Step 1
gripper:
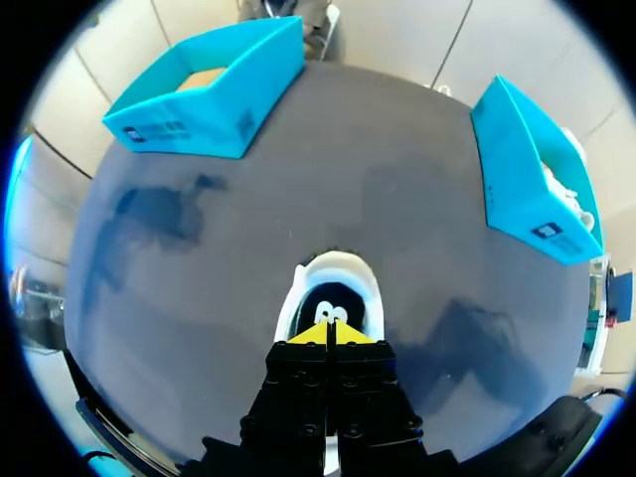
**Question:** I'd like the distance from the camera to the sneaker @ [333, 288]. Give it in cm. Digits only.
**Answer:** 15.1

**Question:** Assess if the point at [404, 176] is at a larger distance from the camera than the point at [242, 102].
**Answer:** Yes.

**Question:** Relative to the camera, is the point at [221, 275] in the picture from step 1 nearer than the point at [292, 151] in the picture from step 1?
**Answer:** Yes.

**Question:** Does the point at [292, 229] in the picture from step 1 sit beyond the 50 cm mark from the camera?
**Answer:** No.

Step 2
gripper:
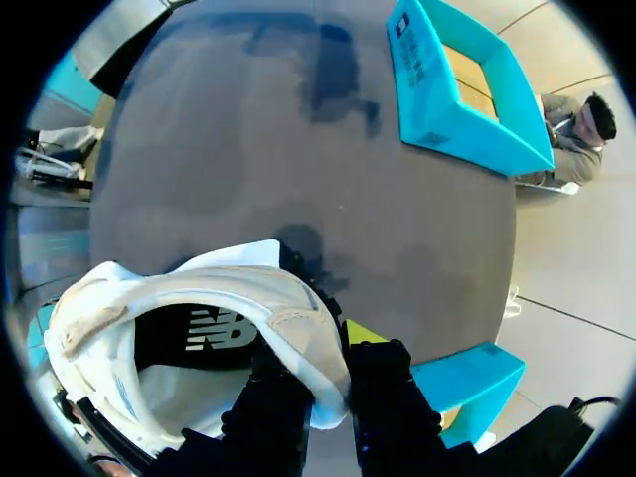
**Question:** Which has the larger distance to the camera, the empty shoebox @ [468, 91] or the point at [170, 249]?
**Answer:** empty shoebox @ [468, 91]

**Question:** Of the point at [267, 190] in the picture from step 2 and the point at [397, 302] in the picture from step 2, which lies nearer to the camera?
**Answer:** point at [267, 190] in the picture from step 2

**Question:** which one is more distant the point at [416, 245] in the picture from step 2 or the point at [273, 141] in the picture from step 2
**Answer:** point at [416, 245] in the picture from step 2

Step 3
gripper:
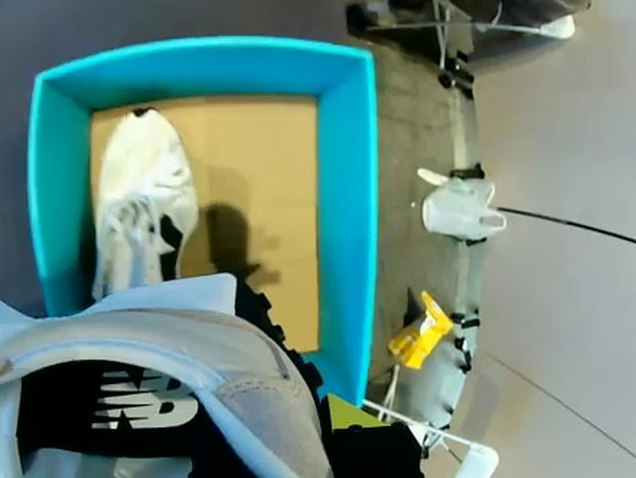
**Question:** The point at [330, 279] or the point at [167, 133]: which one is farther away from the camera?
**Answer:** point at [330, 279]

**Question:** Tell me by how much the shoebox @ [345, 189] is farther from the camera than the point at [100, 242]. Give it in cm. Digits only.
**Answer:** 8.1

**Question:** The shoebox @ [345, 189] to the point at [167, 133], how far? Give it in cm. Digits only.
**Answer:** 19.2

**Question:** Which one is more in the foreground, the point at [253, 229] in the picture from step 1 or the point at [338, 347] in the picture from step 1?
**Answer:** point at [338, 347] in the picture from step 1

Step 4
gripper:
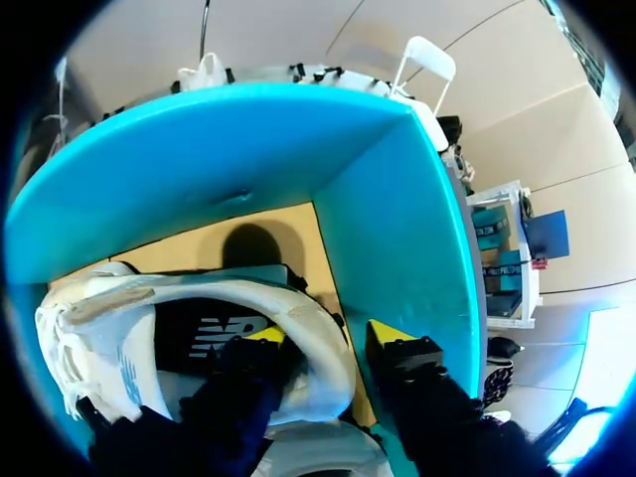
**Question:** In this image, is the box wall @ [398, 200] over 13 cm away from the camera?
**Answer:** No.

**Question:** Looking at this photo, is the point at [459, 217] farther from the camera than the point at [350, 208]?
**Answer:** No.

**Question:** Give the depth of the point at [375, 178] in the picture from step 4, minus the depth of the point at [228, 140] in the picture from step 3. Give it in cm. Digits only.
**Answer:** -22.8

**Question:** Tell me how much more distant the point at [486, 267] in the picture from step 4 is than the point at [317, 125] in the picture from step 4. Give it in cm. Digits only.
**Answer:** 93.7

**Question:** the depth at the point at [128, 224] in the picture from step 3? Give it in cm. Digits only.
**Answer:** 23.3

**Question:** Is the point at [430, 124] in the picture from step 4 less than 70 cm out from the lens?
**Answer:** No.

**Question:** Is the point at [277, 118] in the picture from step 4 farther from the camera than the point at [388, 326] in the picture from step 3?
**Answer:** No.

